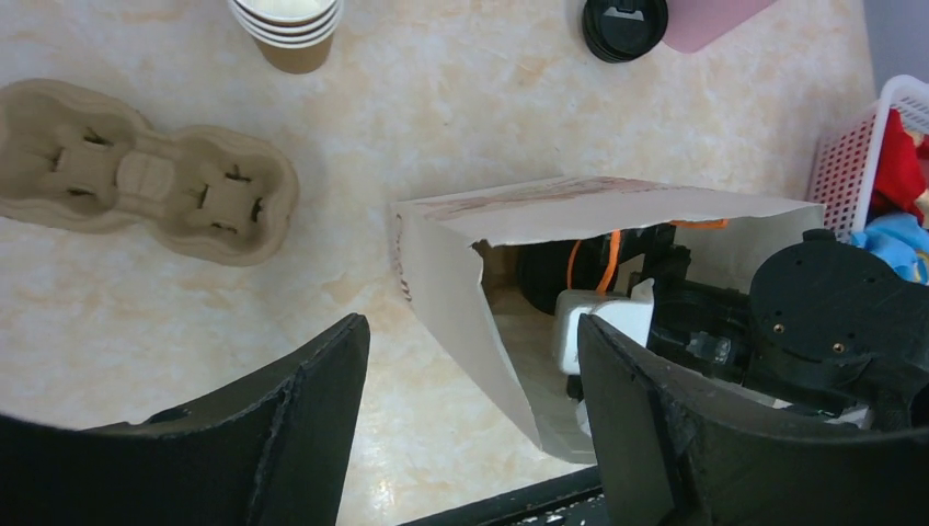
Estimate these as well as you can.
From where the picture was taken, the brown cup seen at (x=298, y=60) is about 42 centimetres away.
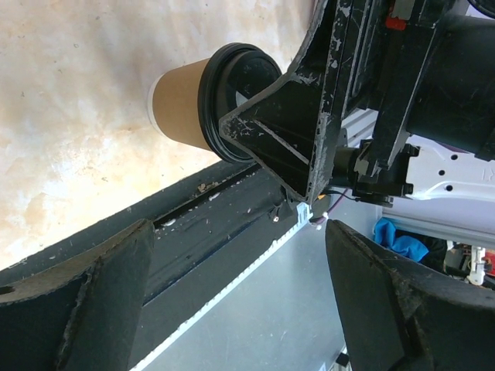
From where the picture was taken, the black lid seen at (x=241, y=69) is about 23 centimetres away.
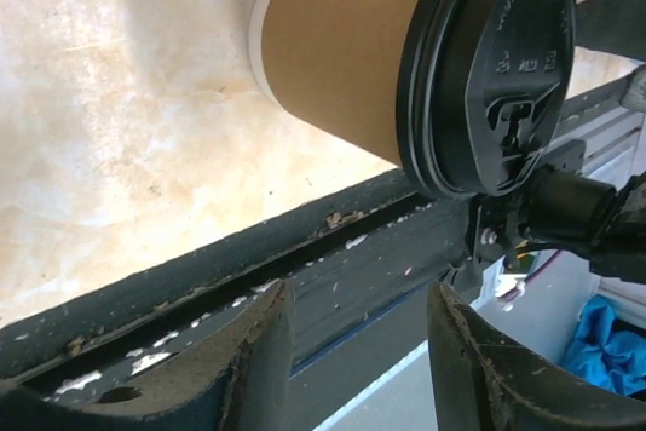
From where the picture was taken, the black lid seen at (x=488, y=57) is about 15 centimetres away.
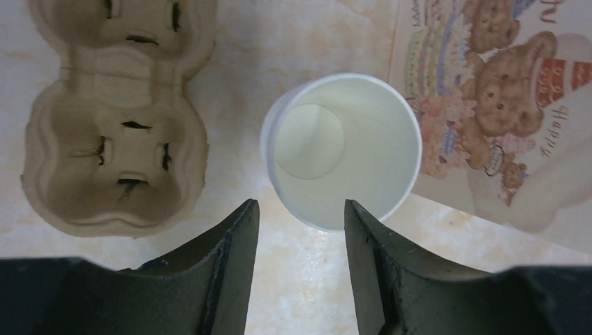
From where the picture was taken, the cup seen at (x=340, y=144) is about 25 centimetres away.
